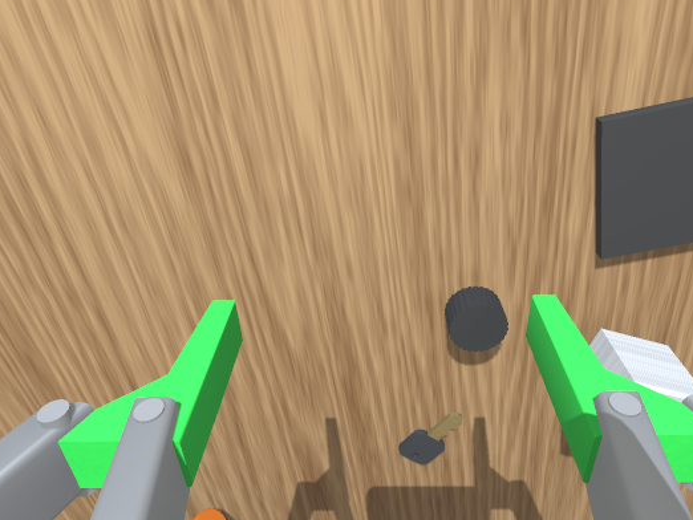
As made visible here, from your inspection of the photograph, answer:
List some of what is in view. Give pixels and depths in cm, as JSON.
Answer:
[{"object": "cap", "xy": [475, 319], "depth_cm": 20.4}, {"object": "tile", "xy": [680, 170], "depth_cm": 17.6}, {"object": "key", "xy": [429, 441], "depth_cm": 26.0}]

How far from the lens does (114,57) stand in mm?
167

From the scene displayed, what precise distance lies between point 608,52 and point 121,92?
0.165m

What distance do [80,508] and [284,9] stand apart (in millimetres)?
291

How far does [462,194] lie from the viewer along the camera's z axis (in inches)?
7.46

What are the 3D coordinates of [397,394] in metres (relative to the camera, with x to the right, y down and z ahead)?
(0.025, 0.065, 0.247)

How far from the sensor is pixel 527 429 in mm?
258

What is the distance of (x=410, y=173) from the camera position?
186 millimetres

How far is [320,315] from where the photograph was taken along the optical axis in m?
0.222

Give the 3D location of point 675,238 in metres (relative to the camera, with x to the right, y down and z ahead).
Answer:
(0.128, -0.009, 0.191)

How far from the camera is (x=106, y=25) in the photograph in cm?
16.2

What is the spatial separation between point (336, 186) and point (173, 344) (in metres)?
0.108

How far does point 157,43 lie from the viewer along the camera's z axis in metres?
0.164

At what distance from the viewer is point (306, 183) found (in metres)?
0.189

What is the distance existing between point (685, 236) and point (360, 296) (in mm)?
131
